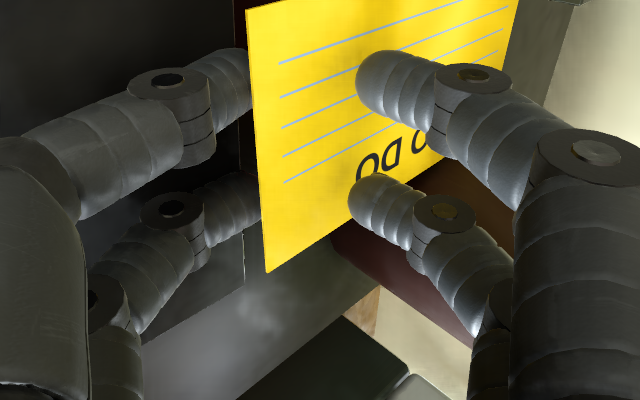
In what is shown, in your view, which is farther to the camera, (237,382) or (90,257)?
(237,382)

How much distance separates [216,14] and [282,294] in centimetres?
13.9

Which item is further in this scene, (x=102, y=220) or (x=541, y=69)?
(x=541, y=69)

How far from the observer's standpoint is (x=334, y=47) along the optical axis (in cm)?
12.4

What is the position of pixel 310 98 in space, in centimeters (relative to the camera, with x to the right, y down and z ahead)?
(-0.2, -2.6, 12.6)

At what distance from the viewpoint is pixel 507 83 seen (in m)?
0.102

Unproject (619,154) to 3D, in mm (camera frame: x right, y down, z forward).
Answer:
(47, -7, 78)

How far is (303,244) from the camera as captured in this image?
0.504ft

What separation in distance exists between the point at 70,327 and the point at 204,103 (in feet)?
0.185

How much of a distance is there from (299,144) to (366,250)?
9.7 cm

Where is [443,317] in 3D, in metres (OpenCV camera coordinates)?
(0.050, 0.048, 0.200)

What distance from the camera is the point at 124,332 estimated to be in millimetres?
99

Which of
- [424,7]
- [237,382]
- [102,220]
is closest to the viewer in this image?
[102,220]

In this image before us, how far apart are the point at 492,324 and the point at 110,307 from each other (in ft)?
0.255

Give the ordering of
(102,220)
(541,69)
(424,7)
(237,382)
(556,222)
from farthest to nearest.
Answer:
(541,69), (237,382), (424,7), (102,220), (556,222)

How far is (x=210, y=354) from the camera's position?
0.683 feet

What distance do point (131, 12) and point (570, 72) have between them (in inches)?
14.58

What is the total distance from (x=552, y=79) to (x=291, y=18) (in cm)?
35.1

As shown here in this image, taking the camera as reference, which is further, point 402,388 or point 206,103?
point 402,388

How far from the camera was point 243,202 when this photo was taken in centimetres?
13.6

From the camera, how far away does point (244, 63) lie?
11.5 centimetres

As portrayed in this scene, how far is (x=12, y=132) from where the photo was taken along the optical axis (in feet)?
0.327

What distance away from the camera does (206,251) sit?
0.133 metres
